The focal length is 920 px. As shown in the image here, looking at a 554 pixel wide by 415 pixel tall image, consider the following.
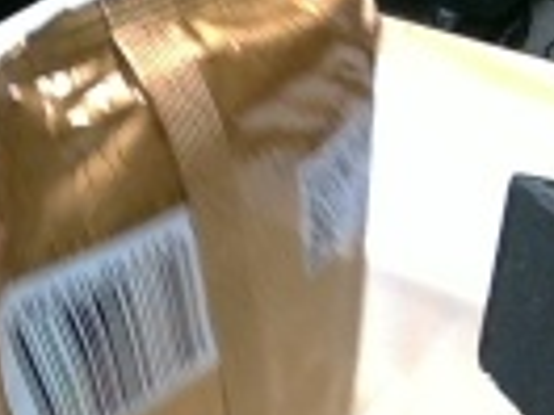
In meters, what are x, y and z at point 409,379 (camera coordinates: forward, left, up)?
(0.317, -0.042, -0.057)

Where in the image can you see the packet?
(148, 324)

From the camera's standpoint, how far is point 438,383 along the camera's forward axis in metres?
0.313

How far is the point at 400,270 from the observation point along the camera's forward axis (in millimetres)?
360

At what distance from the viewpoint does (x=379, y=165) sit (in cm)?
41.0

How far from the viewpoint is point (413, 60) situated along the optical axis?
0.474 metres

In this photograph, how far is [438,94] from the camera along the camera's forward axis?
1.473 feet

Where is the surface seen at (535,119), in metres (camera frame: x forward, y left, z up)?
(0.433, -0.110, 0.039)

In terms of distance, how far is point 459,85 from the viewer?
0.455m

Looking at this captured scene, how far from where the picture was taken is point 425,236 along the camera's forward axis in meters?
0.375

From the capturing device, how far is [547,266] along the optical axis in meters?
0.101
